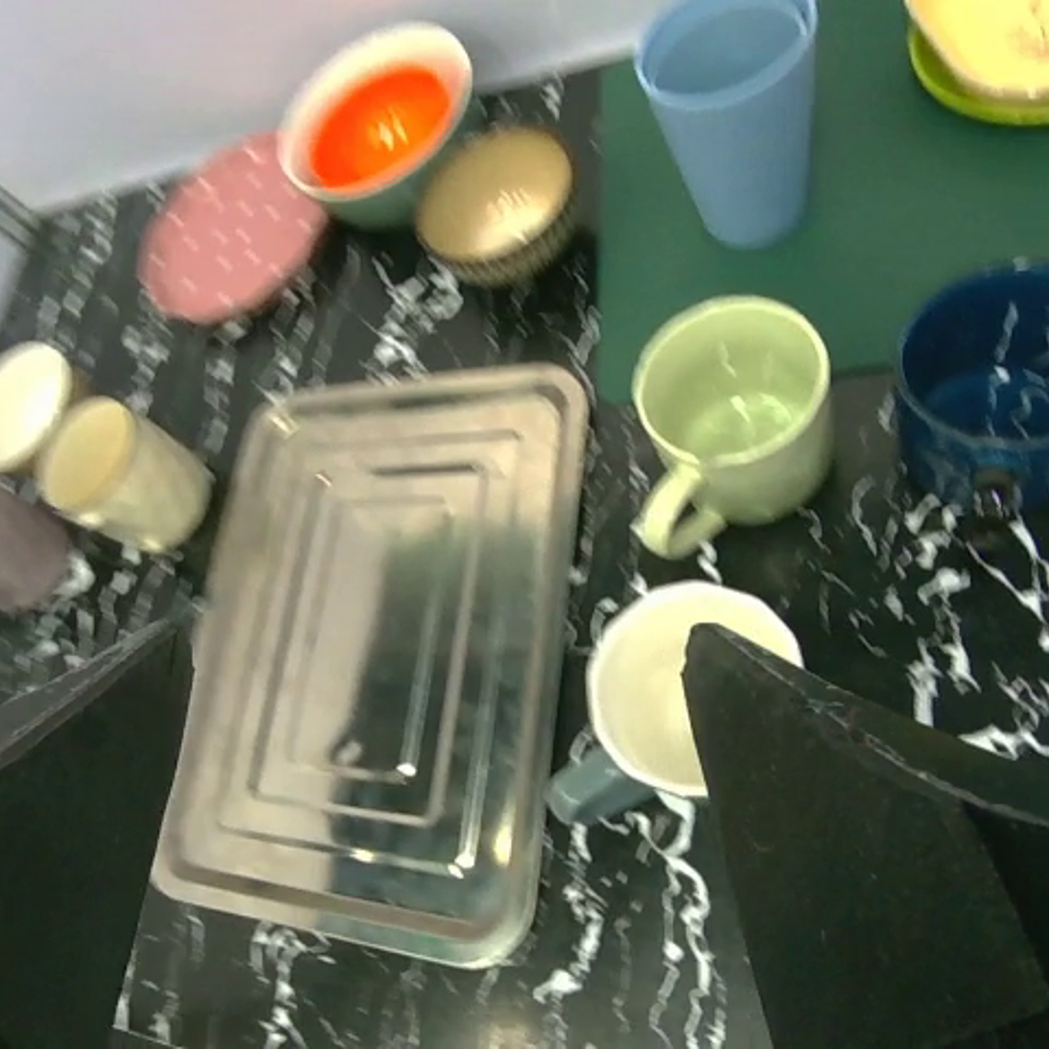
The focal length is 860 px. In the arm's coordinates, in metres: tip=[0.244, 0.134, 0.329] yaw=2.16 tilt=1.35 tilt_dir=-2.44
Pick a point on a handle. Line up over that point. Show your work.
Handle: at (672, 534)
Spot straight below the gripper: (735, 835)
Offset right in the image ≈ -0.003 m
Offset up in the image ≈ 0.139 m
Image right, in the arm's axes = (cos(yaw), sin(yaw)) = (cos(2.16), sin(2.16)) = (-0.556, 0.831)
Image up, in the arm's axes = (-sin(yaw), cos(yaw)) = (-0.831, -0.556)
Move = offset right × image right + offset up × image up = -0.003 × (-0.556, 0.831) + 0.139 × (-0.831, -0.556) = (-0.114, -0.080) m
Target = tip + move = (0.244, 0.134) + (-0.114, -0.080) = (0.130, 0.054) m
Length of the move = √((-0.114)² + (-0.080)²) = 0.139 m
Lined up already (within 0.02 m)? 0.139 ≥ 0.02, so no
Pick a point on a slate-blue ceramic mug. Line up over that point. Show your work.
Slate-blue ceramic mug: at (1017, 361)
Spot straight below the gripper: (735, 835)
Offset right in the image ≈ 0.164 m
Offset up in the image ≈ 0.196 m
Image right, in the arm's axes = (cos(yaw), sin(yaw)) = (cos(2.16), sin(2.16)) = (-0.556, 0.831)
Image up, in the arm's axes = (-sin(yaw), cos(yaw)) = (-0.831, -0.556)
Move = offset right × image right + offset up × image up = 0.164 × (-0.556, 0.831) + 0.196 × (-0.831, -0.556) = (-0.254, 0.027) m
Target = tip + move = (0.244, 0.134) + (-0.254, 0.027) = (-0.010, 0.161) m
Length of the move = √((-0.254)² + 0.027²) = 0.255 m
Lined up already (within 0.02 m)? 0.255 ≥ 0.02, so no
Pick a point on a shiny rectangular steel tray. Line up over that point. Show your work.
Shiny rectangular steel tray: at (357, 798)
Spot straight below the gripper: (735, 835)
Offset right in the image ≈ -0.205 m
Offset up in the image ≈ 0.031 m
Image right, in the arm's axes = (cos(yaw), sin(yaw)) = (cos(2.16), sin(2.16)) = (-0.556, 0.831)
Image up, in the arm's axes = (-sin(yaw), cos(yaw)) = (-0.831, -0.556)
Move = offset right × image right + offset up × image up = -0.205 × (-0.556, 0.831) + 0.031 × (-0.831, -0.556) = (0.088, -0.188) m
Target = tip + move = (0.244, 0.134) + (0.088, -0.188) = (0.332, -0.054) m
Length of the move = √(0.088² + (-0.188)²) = 0.208 m
Lined up already (within 0.02 m)? 0.208 ≥ 0.02, so no
